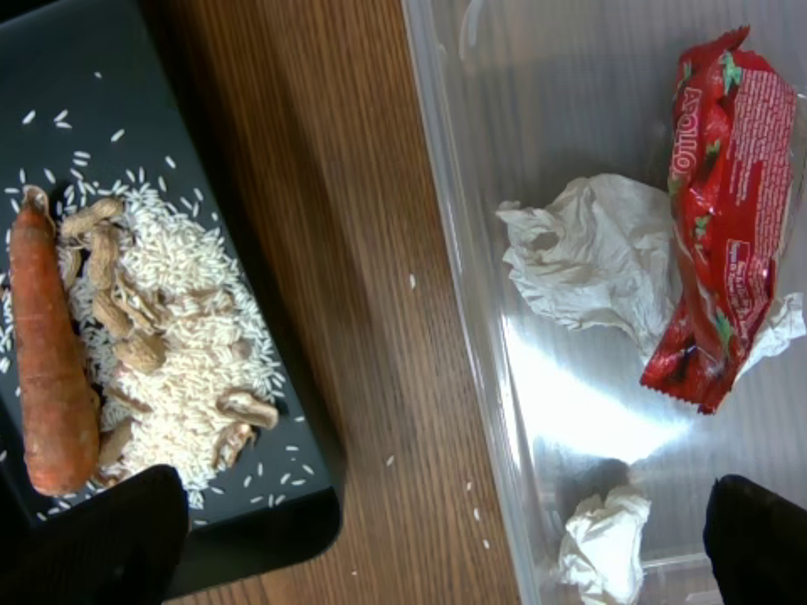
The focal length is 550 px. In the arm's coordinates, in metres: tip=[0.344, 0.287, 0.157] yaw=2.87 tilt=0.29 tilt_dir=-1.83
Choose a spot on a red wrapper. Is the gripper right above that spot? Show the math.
Red wrapper: at (747, 123)
Going straight down, the gripper lands at: (448, 318)
Offset right in the picture ≈ 0.106 m
Offset up in the picture ≈ 0.081 m
Picture right, in the arm's axes = (cos(yaw), sin(yaw)) = (cos(2.87), sin(2.87)) = (-0.963, 0.268)
Picture up, in the arm's axes = (-sin(yaw), cos(yaw)) = (-0.268, -0.963)
Move = offset right * picture right + offset up * picture up = 0.106 * (-0.963, 0.268) + 0.081 * (-0.268, -0.963) = (-0.124, -0.050) m
Goal = tip + move = (0.344, 0.287) + (-0.124, -0.050) = (0.220, 0.237) m
Length of the move = sqrt((-0.124)^2 + (-0.050)^2) = 0.134 m
Lined up (within 0.02 m)? 0.134 >= 0.02, so no
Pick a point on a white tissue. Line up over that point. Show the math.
White tissue: at (602, 540)
Going straight down, the gripper lands at: (448, 318)
Offset right in the picture ≈ 0.069 m
Offset up in the picture ≈ -0.092 m
Picture right, in the arm's axes = (cos(yaw), sin(yaw)) = (cos(2.87), sin(2.87)) = (-0.963, 0.268)
Picture up, in the arm's axes = (-sin(yaw), cos(yaw)) = (-0.268, -0.963)
Move = offset right * picture right + offset up * picture up = 0.069 * (-0.963, 0.268) + (-0.092) * (-0.268, -0.963) = (-0.042, 0.107) m
Goal = tip + move = (0.344, 0.287) + (-0.042, 0.107) = (0.302, 0.394) m
Length of the move = sqrt((-0.042)^2 + 0.107^2) = 0.115 m
Lined up before moving (within 0.02 m)? 0.115 >= 0.02, so no
